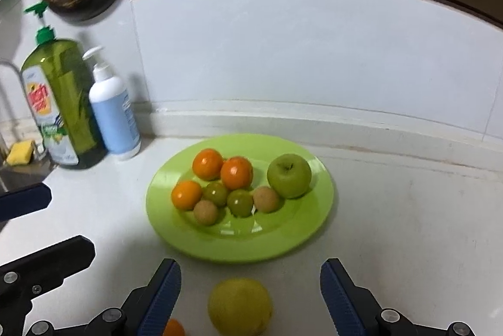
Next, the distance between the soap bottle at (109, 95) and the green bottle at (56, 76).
3.7 inches.
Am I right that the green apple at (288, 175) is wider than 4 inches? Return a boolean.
False
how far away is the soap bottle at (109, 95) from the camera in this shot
12.8 inches.
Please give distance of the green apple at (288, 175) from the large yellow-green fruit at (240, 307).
6.0 inches.
